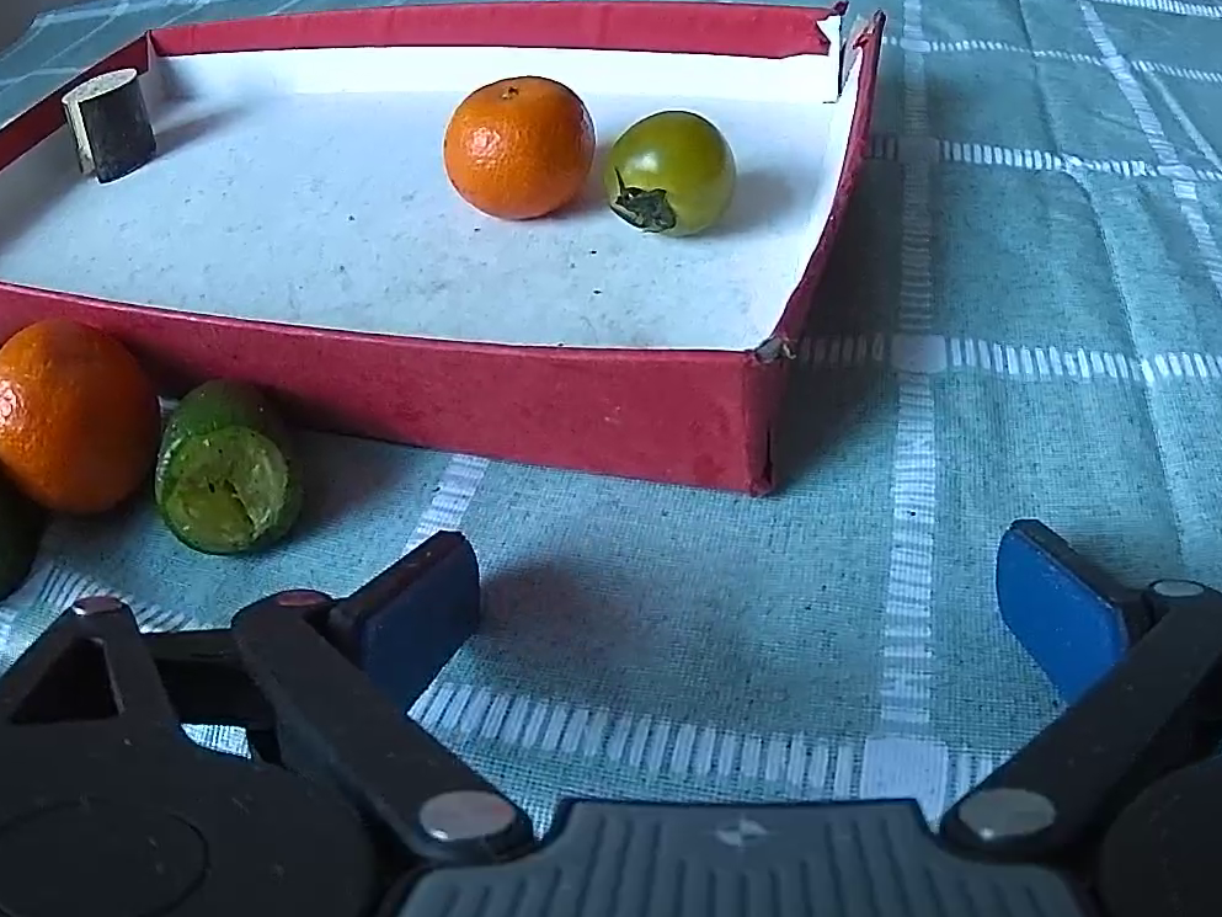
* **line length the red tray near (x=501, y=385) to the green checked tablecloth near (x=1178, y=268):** 0.178 m
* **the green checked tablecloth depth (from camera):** 0.231 m
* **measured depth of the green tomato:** 0.230 m
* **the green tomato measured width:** 0.034 m
